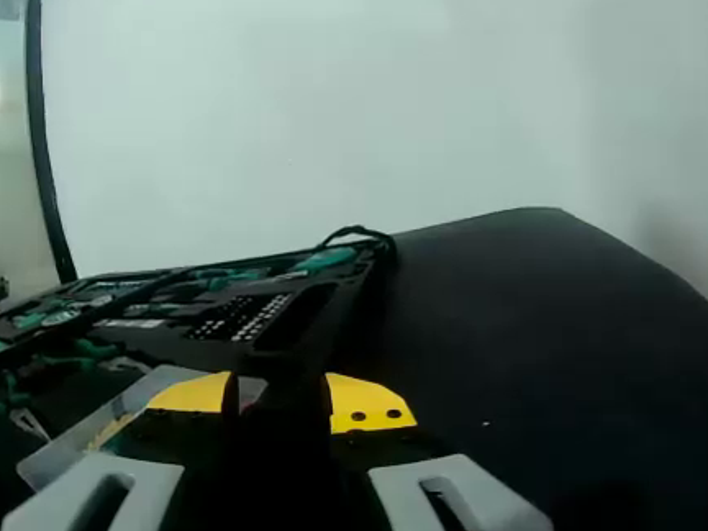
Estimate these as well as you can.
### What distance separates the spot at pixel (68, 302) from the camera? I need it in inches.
13.7 in

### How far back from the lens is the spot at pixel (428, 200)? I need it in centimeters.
54.1 cm

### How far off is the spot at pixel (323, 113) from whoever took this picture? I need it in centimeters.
53.4 cm

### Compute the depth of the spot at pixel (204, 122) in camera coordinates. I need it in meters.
0.588 m

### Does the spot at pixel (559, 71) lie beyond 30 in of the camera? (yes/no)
No

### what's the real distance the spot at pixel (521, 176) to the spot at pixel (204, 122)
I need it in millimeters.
587 mm

